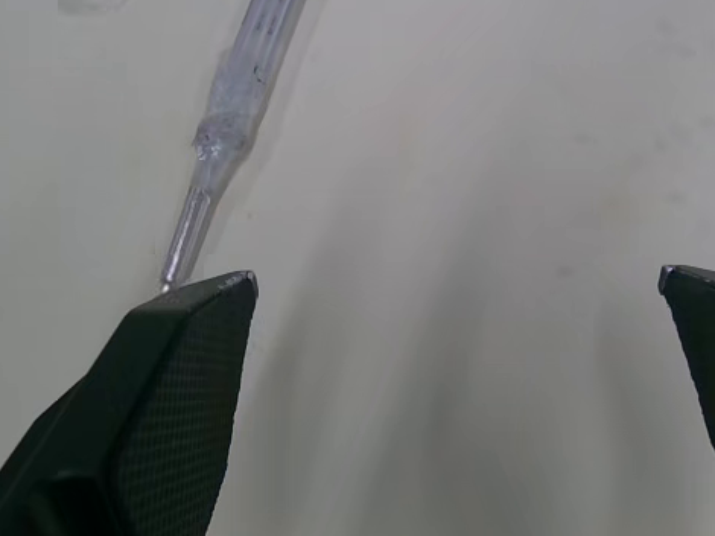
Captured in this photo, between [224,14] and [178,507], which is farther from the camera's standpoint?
[224,14]

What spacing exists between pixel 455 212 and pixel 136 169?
96mm

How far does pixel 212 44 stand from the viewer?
0.194m

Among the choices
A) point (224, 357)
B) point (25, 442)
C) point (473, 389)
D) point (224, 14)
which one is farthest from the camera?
point (224, 14)

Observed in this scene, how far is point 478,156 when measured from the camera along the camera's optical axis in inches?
6.50

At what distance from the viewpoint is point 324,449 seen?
14.6 centimetres

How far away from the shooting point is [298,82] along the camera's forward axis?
18.1 cm

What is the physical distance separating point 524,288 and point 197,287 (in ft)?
0.291

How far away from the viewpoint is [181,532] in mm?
73

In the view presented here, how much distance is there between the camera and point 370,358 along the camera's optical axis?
151 mm

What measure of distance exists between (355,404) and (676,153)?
0.364ft

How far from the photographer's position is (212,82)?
188 mm

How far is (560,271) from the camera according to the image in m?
0.150

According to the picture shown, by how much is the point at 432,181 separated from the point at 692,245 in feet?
0.231

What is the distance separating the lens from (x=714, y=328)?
3.29 inches

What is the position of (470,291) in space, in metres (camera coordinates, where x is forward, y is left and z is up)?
(0.153, -0.029, -0.006)

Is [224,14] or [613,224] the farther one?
[224,14]

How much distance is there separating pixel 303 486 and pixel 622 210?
0.107 m

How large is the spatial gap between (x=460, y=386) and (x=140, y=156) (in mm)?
116

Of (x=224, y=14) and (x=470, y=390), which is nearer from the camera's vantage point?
(x=470, y=390)

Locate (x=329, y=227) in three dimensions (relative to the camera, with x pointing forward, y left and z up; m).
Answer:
(0.165, 0.008, 0.011)

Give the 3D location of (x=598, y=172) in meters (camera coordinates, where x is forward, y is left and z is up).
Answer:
(0.158, -0.067, 0.026)

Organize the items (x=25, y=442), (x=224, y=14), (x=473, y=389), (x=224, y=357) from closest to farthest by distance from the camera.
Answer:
(x=25, y=442)
(x=224, y=357)
(x=473, y=389)
(x=224, y=14)
